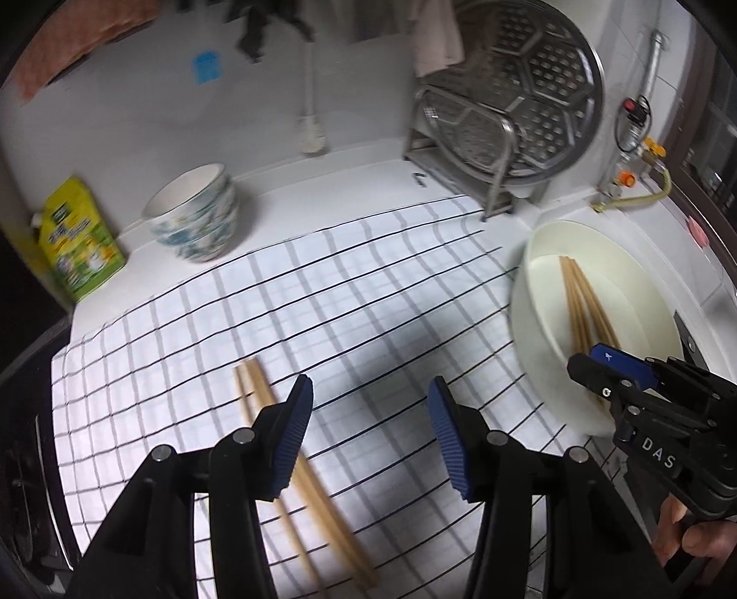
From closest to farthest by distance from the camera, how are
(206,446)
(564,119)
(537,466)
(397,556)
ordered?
(537,466), (397,556), (206,446), (564,119)

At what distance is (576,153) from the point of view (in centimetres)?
24.7

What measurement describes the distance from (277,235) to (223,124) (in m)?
0.19

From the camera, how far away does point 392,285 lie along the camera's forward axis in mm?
329

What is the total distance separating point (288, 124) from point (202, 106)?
0.14 metres

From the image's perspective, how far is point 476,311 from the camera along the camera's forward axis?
0.31m

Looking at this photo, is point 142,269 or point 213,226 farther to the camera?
point 142,269

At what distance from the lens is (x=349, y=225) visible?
34.0cm

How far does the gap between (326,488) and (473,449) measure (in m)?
0.18

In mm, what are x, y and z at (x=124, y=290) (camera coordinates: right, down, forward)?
(-354, -17, 308)

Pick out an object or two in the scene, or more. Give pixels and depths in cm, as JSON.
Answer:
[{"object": "checked cloth", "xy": [371, 275], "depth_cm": 33.5}]

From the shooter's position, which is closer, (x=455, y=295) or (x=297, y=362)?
(x=297, y=362)

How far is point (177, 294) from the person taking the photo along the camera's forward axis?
0.933ft

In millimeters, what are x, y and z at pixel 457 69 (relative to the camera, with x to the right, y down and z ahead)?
(133, -351, 320)

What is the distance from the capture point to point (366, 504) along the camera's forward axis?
0.20 m

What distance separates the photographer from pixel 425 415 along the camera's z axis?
24.4cm

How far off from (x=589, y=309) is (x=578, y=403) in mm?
168

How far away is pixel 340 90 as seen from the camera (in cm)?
35.8
